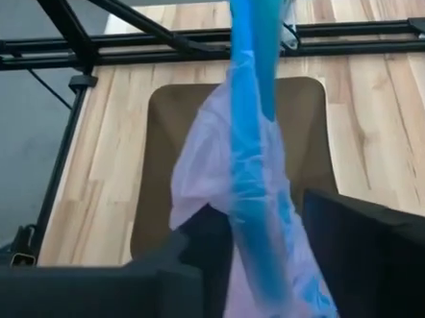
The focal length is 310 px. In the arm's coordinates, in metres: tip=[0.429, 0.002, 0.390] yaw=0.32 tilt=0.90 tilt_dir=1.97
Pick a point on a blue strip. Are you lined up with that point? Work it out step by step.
Blue strip: at (257, 223)
Spot straight below the gripper: (269, 200)
Error right in the image ≈ -0.004 m
Error up in the image ≈ -0.012 m
Image right, in the arm's axes = (cos(yaw), sin(yaw)) = (cos(0.32), sin(0.32)) = (0.949, 0.315)
Image up, in the arm's axes = (-sin(yaw), cos(yaw)) = (-0.315, 0.949)
Move = error right * image right + error up * image up = -0.004 * (0.949, 0.315) + (-0.012) * (-0.315, 0.949) = (0.000, -0.013) m
New position = tip + move = (0.429, 0.002) + (0.000, -0.013) = (0.429, -0.011) m
Length of the move = sqrt(0.000^2 + (-0.013)^2) = 0.013 m
Lined up (within 0.02 m)? 0.013 < 0.02, so yes
